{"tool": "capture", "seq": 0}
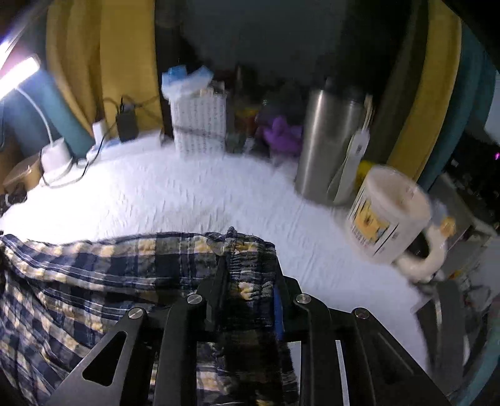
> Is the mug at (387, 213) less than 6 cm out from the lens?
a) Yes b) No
b)
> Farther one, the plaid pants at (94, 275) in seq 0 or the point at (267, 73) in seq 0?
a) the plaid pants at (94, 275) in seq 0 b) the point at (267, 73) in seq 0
b)
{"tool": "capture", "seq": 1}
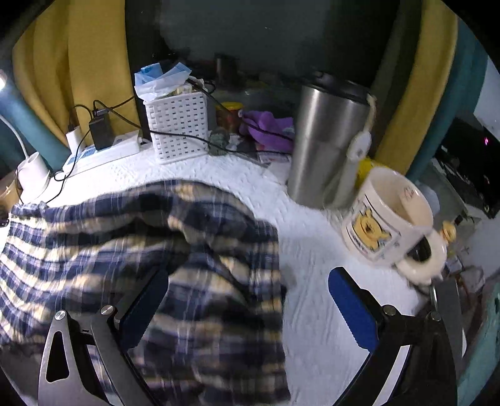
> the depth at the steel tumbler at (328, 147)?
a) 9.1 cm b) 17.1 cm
b)
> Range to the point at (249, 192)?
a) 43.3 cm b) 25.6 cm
b)
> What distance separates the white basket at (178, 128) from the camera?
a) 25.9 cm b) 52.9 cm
a)
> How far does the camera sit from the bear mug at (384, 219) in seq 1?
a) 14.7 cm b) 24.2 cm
a)
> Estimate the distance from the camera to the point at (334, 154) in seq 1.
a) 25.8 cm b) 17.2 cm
b)
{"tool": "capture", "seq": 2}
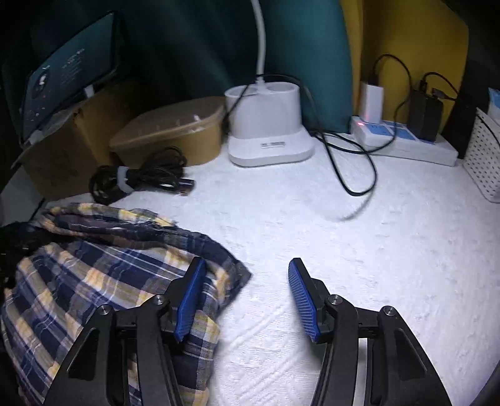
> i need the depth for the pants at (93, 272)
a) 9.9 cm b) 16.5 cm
a)
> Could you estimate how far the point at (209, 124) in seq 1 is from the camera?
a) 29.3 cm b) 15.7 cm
a)
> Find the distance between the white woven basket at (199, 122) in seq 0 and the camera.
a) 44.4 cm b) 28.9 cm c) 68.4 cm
b)
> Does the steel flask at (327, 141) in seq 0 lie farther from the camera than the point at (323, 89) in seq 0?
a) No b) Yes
b)
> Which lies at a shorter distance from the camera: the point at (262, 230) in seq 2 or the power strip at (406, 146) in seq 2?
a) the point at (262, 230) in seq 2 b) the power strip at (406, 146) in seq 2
a)
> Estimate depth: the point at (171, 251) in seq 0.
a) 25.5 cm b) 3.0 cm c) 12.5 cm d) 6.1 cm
c)
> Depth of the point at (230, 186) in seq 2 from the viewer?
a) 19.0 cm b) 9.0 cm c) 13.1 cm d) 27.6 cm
a)
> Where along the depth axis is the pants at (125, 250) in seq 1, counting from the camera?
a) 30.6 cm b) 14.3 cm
b)
